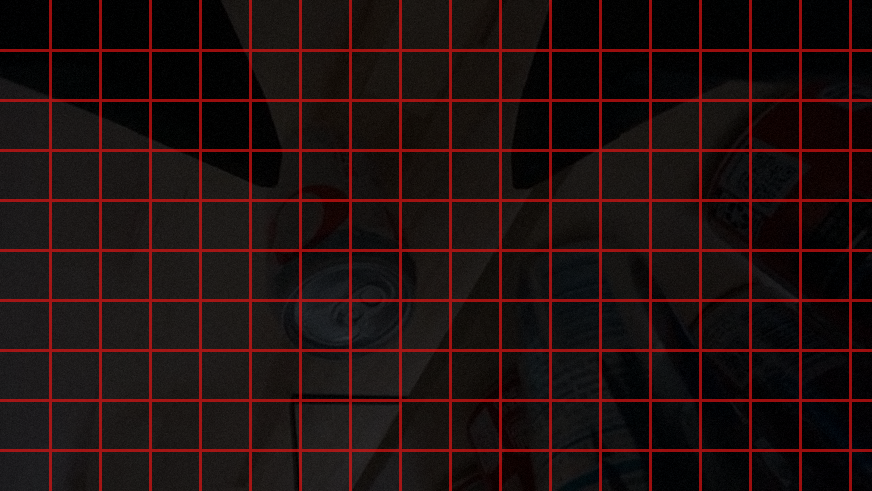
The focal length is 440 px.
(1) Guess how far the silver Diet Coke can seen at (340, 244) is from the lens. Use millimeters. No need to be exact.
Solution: Depth: 170 millimetres.
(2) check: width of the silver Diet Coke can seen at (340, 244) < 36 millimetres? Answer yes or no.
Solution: no
